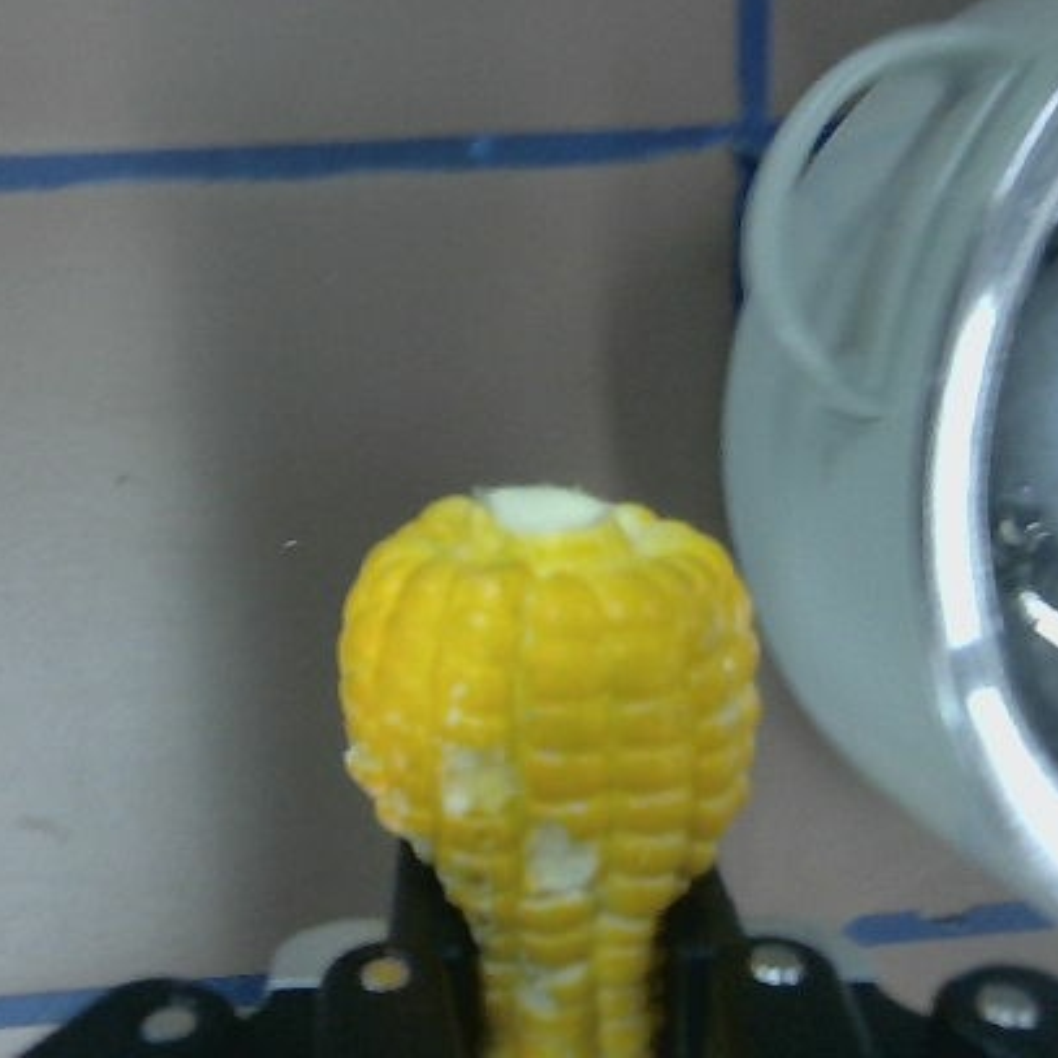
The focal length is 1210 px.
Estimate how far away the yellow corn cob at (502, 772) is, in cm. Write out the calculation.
Physical size ≈ 4.2 cm
Endpoints: (352, 772), (744, 772)
Size in pixels = 744 - 352 = 392 px
Depth = focal length × physical size / size in pixels = 1210 × 4.2 / 392 = 13.0 cm
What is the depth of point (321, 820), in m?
0.35
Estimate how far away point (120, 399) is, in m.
0.34
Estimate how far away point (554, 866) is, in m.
0.12
